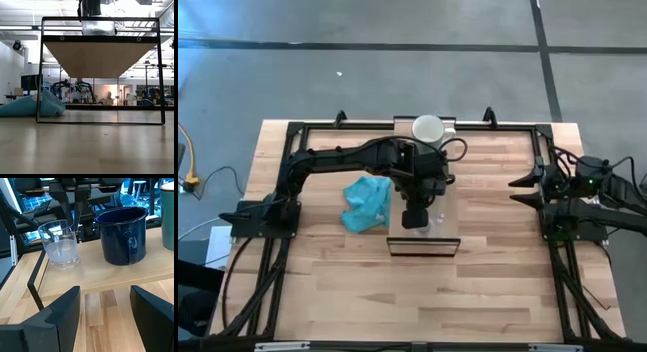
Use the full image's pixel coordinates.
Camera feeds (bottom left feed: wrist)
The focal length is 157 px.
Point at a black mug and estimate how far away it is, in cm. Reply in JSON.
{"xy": [123, 235], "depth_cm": 26.8}
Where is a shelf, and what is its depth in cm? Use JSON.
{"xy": [138, 272], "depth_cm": 28.6}
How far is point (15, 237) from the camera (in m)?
0.772
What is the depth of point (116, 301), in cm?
43.7
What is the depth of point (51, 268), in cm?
35.3
